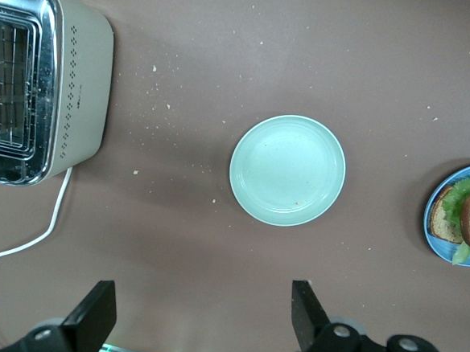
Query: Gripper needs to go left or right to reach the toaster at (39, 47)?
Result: Left.
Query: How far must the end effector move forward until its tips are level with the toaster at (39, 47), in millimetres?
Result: ~192 mm.
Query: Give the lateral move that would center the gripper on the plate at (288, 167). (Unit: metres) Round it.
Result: Right by 0.12 m.
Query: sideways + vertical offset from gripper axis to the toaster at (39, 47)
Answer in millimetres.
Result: Left by 193 mm and up by 182 mm.
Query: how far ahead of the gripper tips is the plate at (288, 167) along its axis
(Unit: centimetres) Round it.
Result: ~39 cm.
